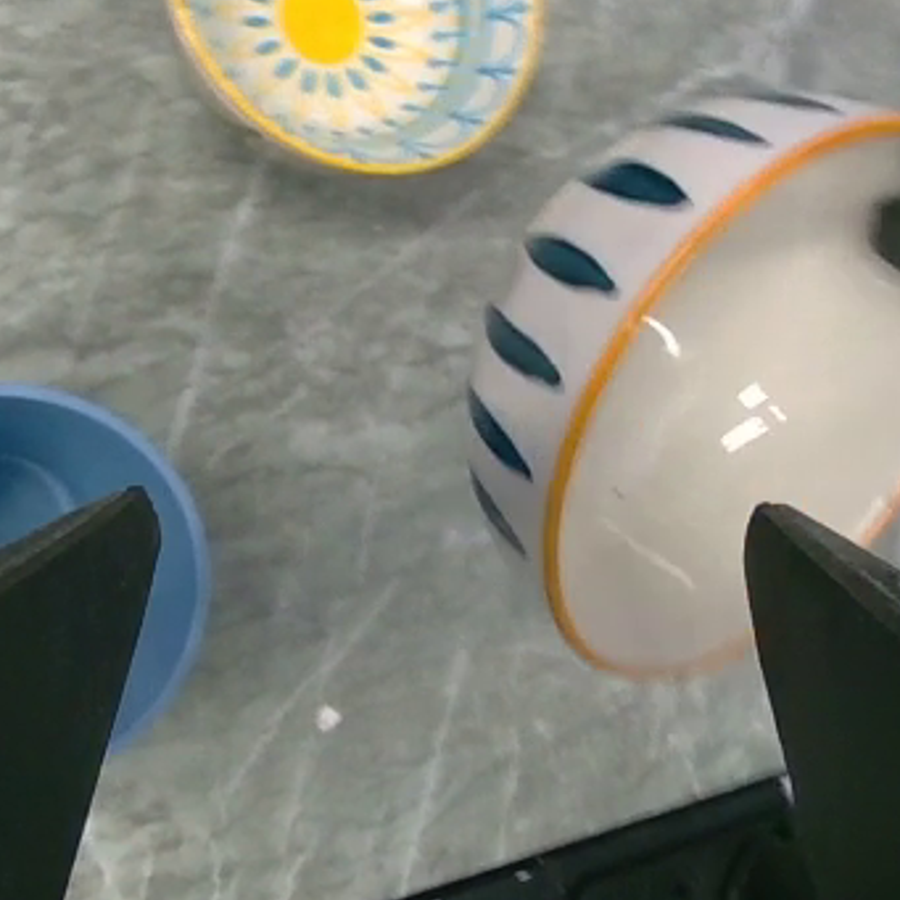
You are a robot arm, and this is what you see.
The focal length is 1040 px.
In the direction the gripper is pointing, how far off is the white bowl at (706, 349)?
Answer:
roughly 71 mm
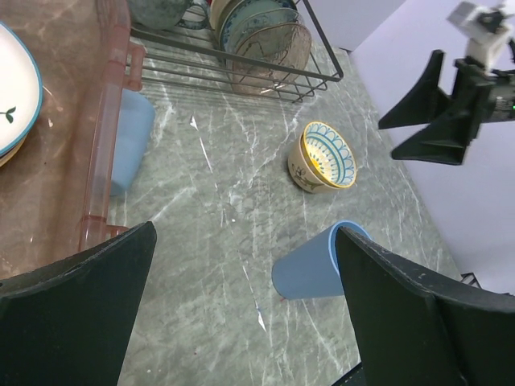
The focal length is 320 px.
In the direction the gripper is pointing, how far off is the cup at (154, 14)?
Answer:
roughly 397 mm
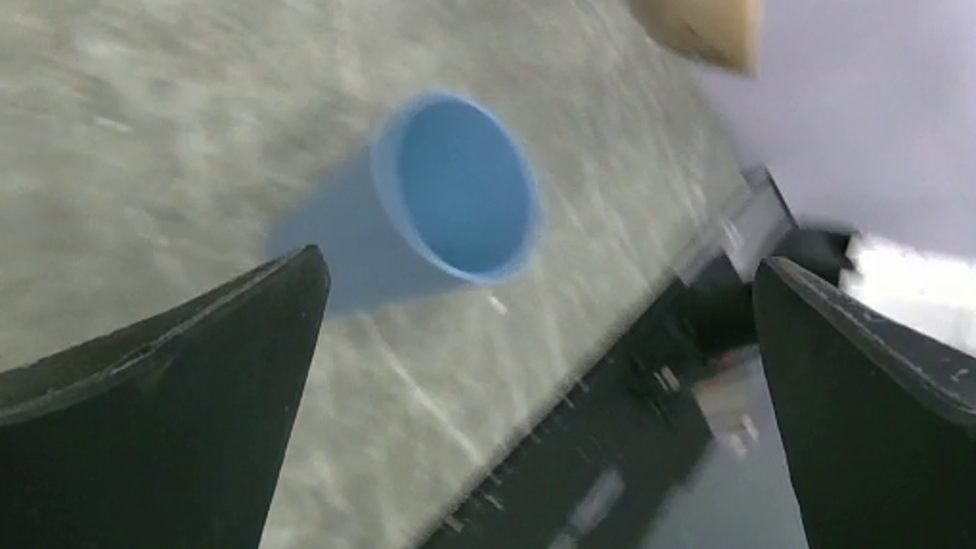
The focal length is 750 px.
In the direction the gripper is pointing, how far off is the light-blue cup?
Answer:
roughly 148 mm
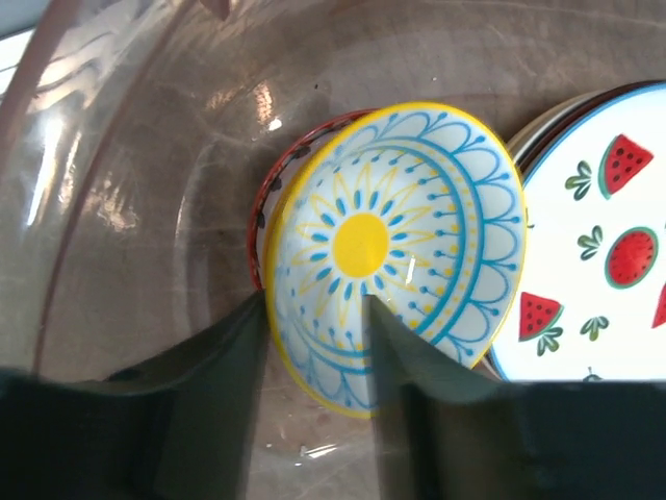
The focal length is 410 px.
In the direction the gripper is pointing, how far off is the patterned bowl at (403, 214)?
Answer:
roughly 49 mm
